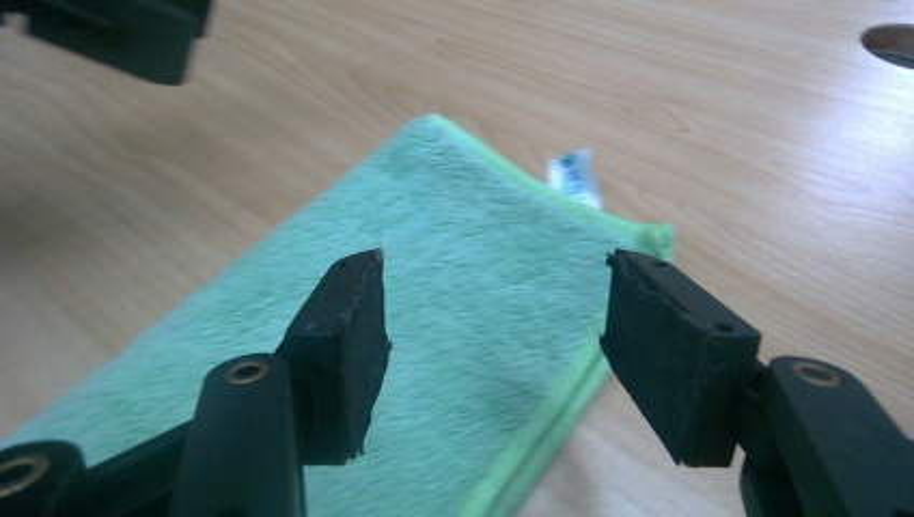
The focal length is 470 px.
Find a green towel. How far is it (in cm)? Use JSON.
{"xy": [496, 246], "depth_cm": 17.1}
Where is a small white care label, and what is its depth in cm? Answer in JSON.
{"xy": [570, 171], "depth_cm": 18.8}
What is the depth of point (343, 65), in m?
0.27
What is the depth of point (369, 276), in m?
0.09
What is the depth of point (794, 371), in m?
0.07
